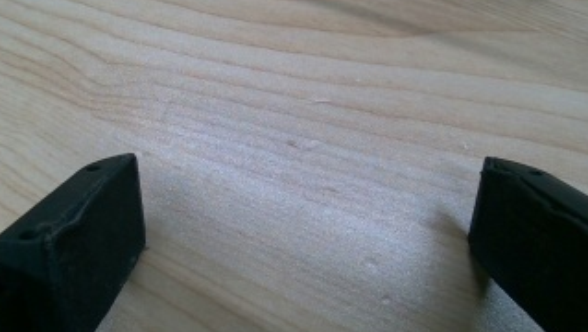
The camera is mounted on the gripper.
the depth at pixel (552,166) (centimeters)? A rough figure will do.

about 11 centimeters

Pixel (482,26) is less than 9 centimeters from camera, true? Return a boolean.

false

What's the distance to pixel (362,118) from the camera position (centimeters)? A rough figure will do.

about 12 centimeters

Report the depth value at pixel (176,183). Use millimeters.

about 105 millimeters

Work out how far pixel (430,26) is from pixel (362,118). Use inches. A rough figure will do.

about 2 inches

